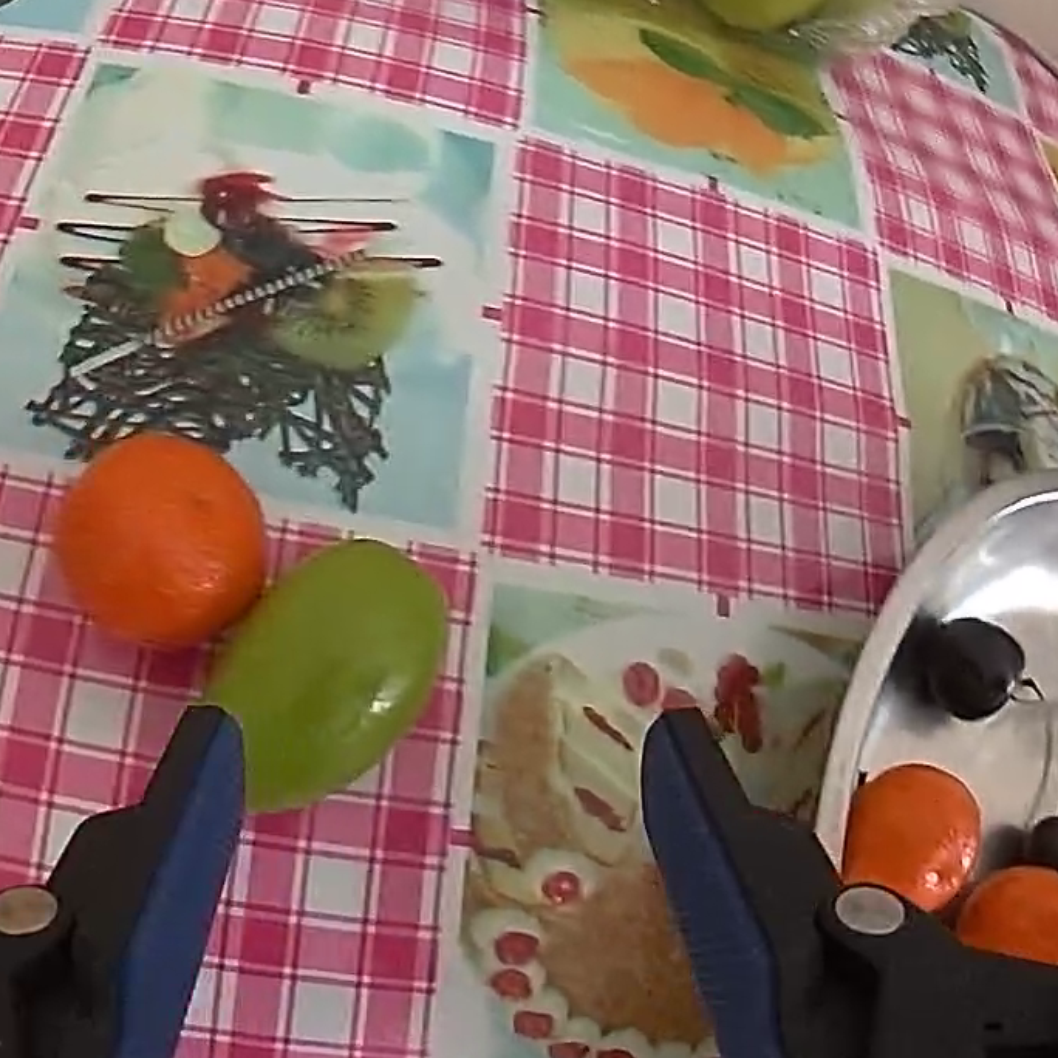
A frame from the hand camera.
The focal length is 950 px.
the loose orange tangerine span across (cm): 4.0
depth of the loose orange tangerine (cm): 16.1
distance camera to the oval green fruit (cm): 16.0
